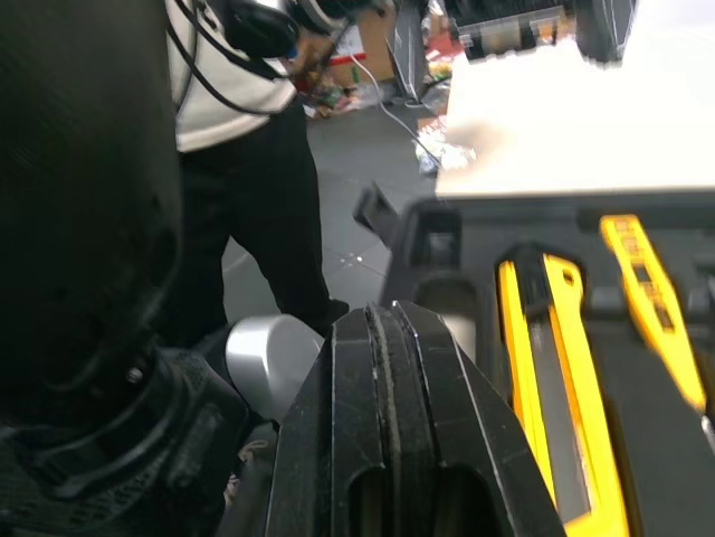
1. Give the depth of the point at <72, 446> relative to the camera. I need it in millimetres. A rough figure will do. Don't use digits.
one hundred ninety-four millimetres
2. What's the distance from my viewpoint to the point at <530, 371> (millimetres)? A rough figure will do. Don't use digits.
one hundred fifty-seven millimetres
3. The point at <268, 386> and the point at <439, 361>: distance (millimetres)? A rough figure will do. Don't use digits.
two hundred eighty-eight millimetres
